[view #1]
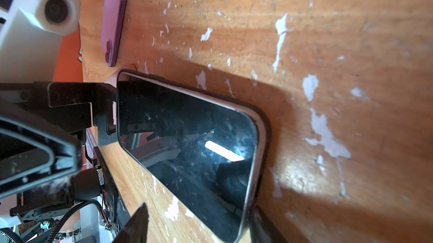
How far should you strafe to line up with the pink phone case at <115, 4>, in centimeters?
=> 10.5 left
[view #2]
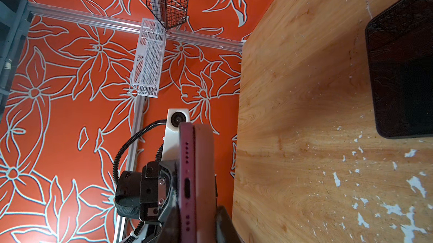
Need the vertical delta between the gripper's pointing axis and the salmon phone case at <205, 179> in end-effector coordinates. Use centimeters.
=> 2.3 up
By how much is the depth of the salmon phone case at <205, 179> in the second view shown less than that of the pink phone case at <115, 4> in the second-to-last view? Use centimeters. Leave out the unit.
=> 15.5
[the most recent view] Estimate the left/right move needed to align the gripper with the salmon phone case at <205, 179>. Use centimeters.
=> 0.4 right
